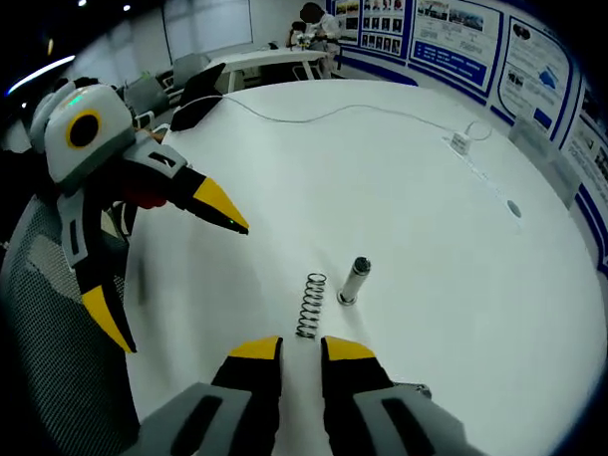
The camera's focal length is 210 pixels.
Input: Estimate the real-world distance between the spot at pixel (408,202) and the spot at pixel (383,264). (in centimeters) Roughly is fine. Answer in a sentence.
Output: Measured point to point, the spot at pixel (408,202) and the spot at pixel (383,264) are 10 cm apart.
Input: When you look at this picture and think about how far things are from the camera, which would you say is nearer, the spot at pixel (306,59) or the spot at pixel (141,231)? Answer in a sentence.
Output: Depth-wise, of the spot at pixel (306,59) and the spot at pixel (141,231), the nearer is the spot at pixel (141,231).
Input: From where this photo was taken, how far away is the spot at pixel (408,202)? (in centimeters) Roughly is fine. Answer in a sentence.
Output: The spot at pixel (408,202) is at a depth of 23 cm.
Input: Looking at this photo, is the spot at pixel (274,122) or the spot at pixel (376,262) farther from where the picture was taken? Answer in a sentence.
Output: Depth comparison of the spot at pixel (274,122) and the spot at pixel (376,262): the farther is the spot at pixel (274,122).
Input: How far away from the viewer does the spot at pixel (435,325) sit? (in centimeters) Roughly is fine. Answer in a sentence.
Output: From where the picture was taken, the spot at pixel (435,325) is about 15 cm away.
Input: Distance of the spot at pixel (383,264) from the lens? (in centimeters) Roughly is fine. Answer in a sentence.
Output: In this image, the depth of the spot at pixel (383,264) is roughly 19 cm.
Input: Find the distance between the spot at pixel (274,122) and the spot at pixel (141,231). (in centimeters) Roughly is fine. Answer in a sentence.
Output: The direct distance between the spot at pixel (274,122) and the spot at pixel (141,231) works out to 30 cm.
